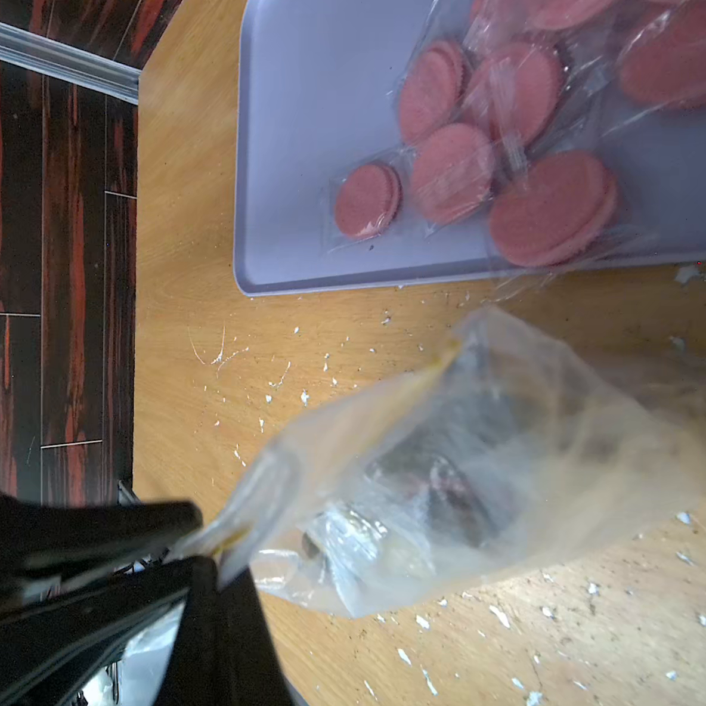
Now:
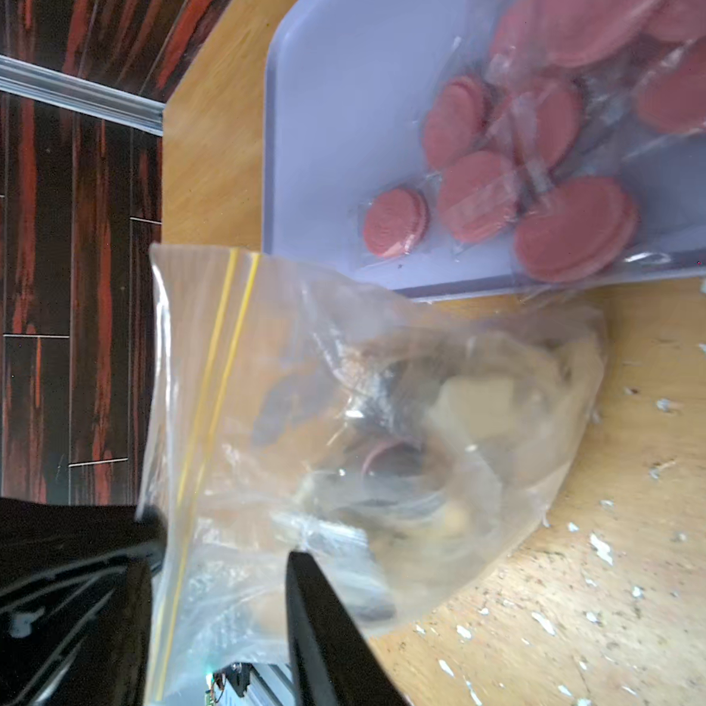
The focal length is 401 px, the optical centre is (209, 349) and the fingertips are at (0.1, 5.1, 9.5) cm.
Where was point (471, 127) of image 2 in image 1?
[448, 98]
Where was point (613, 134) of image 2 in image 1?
[594, 106]
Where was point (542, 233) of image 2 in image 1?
[518, 214]
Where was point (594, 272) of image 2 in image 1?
[573, 257]
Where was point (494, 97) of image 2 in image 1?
[472, 64]
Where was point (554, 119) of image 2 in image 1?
[532, 89]
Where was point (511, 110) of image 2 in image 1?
[489, 78]
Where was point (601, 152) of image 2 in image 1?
[581, 126]
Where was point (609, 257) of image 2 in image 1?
[587, 241]
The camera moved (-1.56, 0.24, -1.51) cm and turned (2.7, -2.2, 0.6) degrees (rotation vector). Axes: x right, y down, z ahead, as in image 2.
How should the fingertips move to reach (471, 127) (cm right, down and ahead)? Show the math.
In image 1: (448, 98)
Lens distortion: small
Without the rotation = (448, 98) rotated by (-2.7, 2.2, -0.6) degrees = (460, 116)
Disparity in x = 460 − 471 = -11 px
Pixels from centre = 460 − 209 = 251 px
Depth = (focal length × move right − pixels from centre × move ahead) ÷ disparity = (401 × (-1.56) − 251 × (-1.51)) ÷ (-11) = (-625.56 − (-379.01)) ÷ (-11) = -246.55 ÷ (-11) = 22.4 cm
Right of the camera ≈ 14.7 cm
Down from the camera ≈ -11.5 cm
Offset = (right, down, depth) − fingertips = (14.7, -11.5, 22.4) − (0.1, 5.1, 9.5) = (14.6, -16.6, 12.9) cm
Between the fingers? no
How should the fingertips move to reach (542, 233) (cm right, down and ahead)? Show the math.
In image 1: (518, 214)
Lens distortion: small
Without the rotation = (518, 214) rotated by (-2.7, 2.2, -0.6) degrees = (537, 228)
Disparity in x = 537 − 542 = -5 px, too small to triangulate
Depth ≈ 19.1 cm
Right of the camera ≈ 15.9 cm
Down from the camera ≈ -5.2 cm
Offset = (right, down, depth) − fingertips = (15.9, -5.2, 19.1) − (0.1, 5.1, 9.5) = (15.8, -10.3, 9.6) cm
Between the fingers? no
